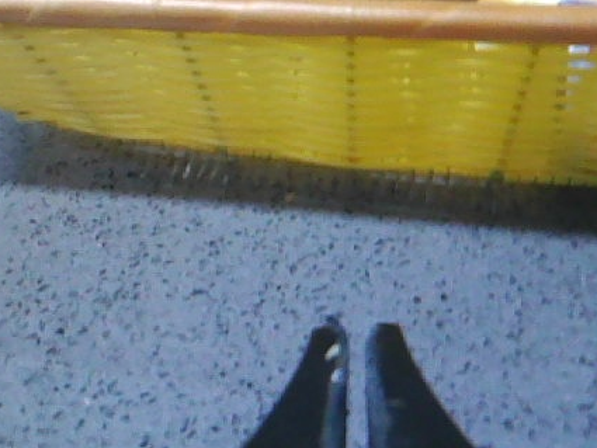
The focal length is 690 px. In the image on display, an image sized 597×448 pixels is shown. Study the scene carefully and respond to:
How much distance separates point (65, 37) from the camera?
0.185 metres

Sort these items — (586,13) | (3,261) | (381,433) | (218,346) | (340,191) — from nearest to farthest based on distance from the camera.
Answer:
1. (381,433)
2. (586,13)
3. (218,346)
4. (3,261)
5. (340,191)

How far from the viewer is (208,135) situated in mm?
220

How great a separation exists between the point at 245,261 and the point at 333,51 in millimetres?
68

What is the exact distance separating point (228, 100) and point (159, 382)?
8.0 cm

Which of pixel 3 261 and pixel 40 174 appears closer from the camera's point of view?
pixel 3 261

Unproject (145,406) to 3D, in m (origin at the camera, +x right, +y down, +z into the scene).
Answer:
(-0.035, 0.042, 0.167)

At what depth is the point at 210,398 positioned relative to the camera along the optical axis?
0.550ft

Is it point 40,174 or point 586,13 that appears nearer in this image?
point 586,13

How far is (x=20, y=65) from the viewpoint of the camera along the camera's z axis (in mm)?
204

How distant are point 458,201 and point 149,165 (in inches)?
4.20

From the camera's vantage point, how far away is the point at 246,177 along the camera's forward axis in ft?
0.774

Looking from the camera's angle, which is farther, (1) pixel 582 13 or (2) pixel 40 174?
(2) pixel 40 174

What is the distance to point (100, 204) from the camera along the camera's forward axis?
0.226 metres

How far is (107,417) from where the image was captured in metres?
0.165

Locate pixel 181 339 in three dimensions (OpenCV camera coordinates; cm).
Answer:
(-3.0, 2.9, 18.2)

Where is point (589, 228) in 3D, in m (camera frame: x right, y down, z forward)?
(0.090, 0.001, 0.209)

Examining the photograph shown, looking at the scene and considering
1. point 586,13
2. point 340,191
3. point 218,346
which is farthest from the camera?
point 340,191

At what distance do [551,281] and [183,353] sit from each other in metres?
0.103

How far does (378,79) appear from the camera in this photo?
179 mm

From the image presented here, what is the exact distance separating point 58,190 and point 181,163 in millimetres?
40

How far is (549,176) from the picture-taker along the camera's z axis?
20.9 cm
